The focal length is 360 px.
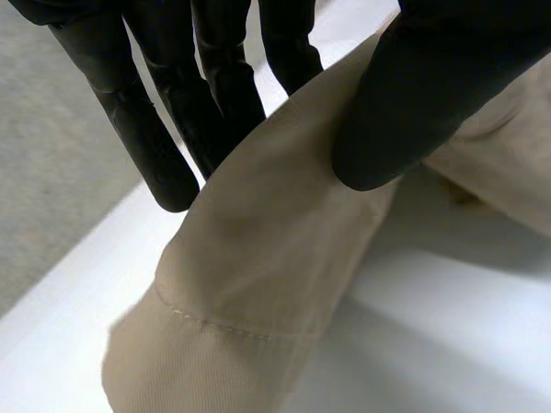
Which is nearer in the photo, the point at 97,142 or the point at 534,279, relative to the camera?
the point at 534,279

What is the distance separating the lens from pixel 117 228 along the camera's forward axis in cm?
58.7

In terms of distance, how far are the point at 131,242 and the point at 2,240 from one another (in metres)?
0.264

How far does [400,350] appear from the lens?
8.96 inches

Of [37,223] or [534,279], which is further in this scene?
[37,223]

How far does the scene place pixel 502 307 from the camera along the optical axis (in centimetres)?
22.8

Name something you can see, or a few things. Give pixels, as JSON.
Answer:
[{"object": "tan cloth", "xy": [253, 284]}]

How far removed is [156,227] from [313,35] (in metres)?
0.518

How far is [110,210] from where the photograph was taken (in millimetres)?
678

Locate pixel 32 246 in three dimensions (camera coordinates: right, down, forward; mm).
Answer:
(-421, 70, 618)

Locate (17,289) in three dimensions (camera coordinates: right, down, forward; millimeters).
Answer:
(-445, 143, 617)

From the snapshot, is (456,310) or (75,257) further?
(75,257)

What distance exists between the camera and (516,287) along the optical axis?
233mm

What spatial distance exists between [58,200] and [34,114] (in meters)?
0.149

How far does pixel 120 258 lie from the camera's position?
1.600ft

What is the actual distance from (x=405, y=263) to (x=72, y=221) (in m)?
0.595

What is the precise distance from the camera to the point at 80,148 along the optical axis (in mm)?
632

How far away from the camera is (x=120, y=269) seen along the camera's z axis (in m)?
0.463
